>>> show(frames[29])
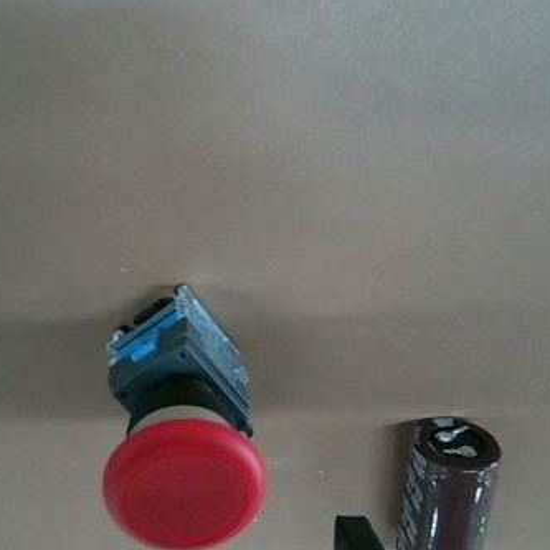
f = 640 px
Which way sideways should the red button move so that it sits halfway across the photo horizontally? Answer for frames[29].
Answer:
right
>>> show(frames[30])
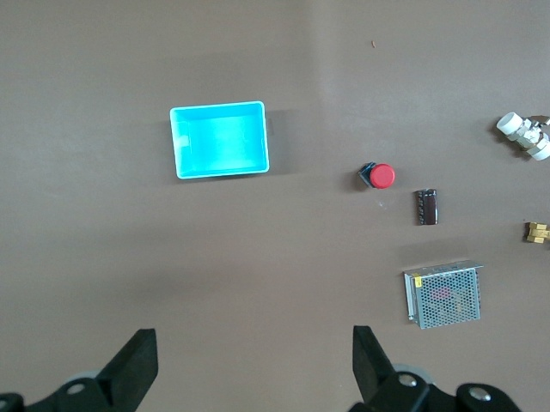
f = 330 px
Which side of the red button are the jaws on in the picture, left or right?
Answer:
left
